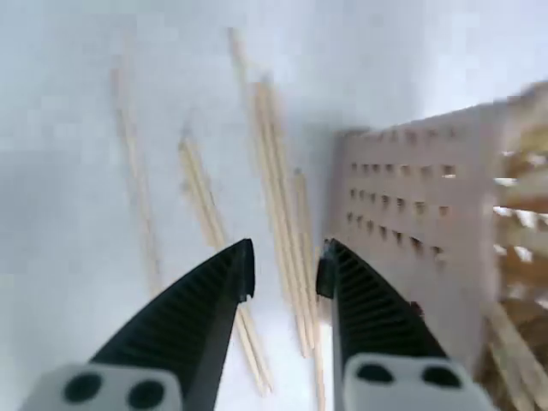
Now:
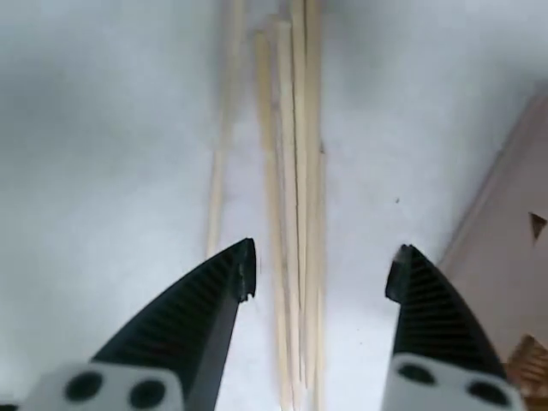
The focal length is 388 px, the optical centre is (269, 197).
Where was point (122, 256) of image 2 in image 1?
[101, 317]
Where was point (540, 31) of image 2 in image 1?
[336, 90]
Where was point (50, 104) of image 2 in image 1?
[31, 225]
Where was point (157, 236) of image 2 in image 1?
[123, 295]
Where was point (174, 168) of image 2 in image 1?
[122, 244]
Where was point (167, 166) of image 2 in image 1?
[117, 244]
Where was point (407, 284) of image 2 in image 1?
on the gripper
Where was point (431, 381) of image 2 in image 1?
on the gripper
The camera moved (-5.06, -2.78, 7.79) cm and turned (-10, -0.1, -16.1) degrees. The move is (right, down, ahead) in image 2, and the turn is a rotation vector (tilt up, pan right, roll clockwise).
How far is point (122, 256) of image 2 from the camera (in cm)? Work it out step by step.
Match in image 1: (101, 317)
Lens distortion: small
Without the rotation = (101, 317) rotated by (10, 0.1, 16.1) degrees = (90, 198)
Disparity in y = 198 - 256 = -58 px
Pixels from centre = 198 - 197 = 1 px
Depth = (focal length * move down - pixels from centre * move ahead) / disparity = (388 * (-2.78) - 1 * 7.79) / (-58) = (-1078.64 - 7.79) / (-58) = -1086.43 / (-58) = 18.7 cm
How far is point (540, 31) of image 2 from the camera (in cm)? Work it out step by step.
Match in image 1: (336, 90)
Lens distortion: small
Without the rotation = (336, 90) rotated by (10, 0.1, 16.1) degrees = (379, 39)
Disparity in x = 379 - 540 = -161 px
Pixels from centre = 379 - 269 = 110 px
Depth = (focal length * move right - pixels from centre * move ahead) / disparity = (388 * (-5.06) - 110 * 7.79) / (-161) = (-1963.28 - 856.9) / (-161) = -2820.18 / (-161) = 17.5 cm
